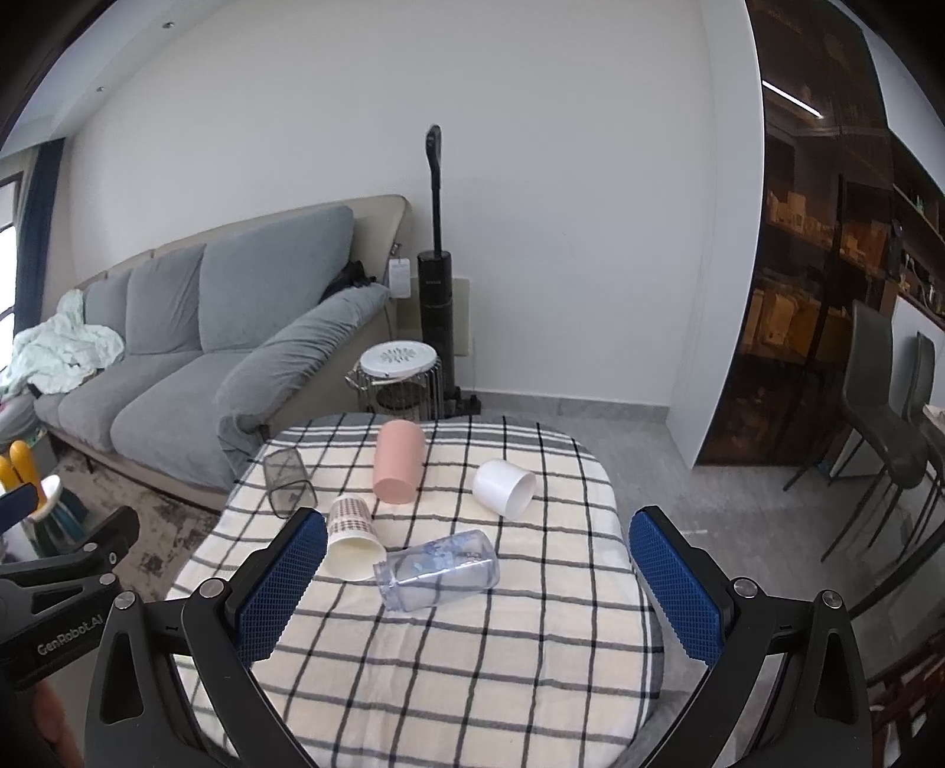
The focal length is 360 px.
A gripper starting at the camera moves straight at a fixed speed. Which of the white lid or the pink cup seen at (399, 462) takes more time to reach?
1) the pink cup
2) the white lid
2
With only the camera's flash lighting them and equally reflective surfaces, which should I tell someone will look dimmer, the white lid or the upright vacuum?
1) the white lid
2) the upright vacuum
2
